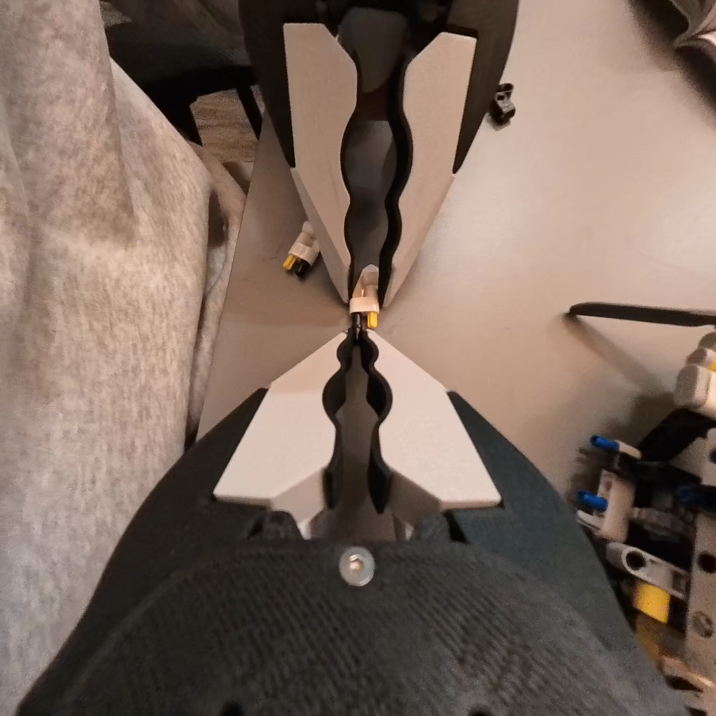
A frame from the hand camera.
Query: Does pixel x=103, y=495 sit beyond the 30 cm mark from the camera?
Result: No
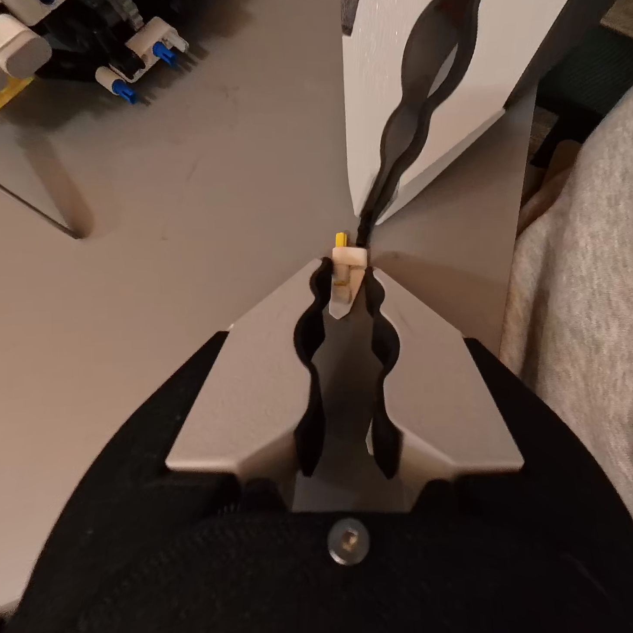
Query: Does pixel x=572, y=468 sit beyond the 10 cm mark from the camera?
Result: No
